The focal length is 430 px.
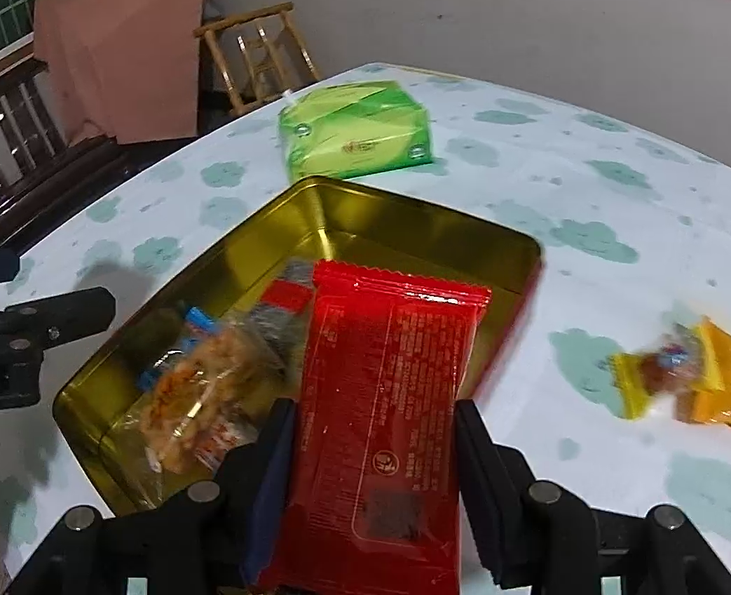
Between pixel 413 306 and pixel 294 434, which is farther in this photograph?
pixel 413 306

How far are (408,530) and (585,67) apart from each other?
122.0 centimetres

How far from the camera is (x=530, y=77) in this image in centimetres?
106.3

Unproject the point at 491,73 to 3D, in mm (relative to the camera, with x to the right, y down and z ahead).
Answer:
(381, -679, 1141)

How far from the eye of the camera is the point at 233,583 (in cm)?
6.2

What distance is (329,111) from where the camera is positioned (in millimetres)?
362

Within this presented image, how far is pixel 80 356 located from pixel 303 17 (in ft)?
5.622

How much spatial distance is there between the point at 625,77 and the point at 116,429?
123.2cm

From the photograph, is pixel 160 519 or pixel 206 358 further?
pixel 206 358

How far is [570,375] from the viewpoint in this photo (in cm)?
21.8

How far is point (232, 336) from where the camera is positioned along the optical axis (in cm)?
20.5

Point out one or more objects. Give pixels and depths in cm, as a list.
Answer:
- open gold tin [416,224]: 27.5 cm
- green tissue pack [357,133]: 35.9 cm

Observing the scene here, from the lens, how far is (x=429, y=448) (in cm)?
10.7

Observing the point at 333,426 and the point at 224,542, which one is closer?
the point at 224,542

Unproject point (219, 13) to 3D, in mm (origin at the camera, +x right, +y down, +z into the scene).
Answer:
(-755, -1446, 1762)

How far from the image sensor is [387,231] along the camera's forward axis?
11.59 inches

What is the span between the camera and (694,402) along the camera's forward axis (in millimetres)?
175

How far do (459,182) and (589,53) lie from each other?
3.013ft
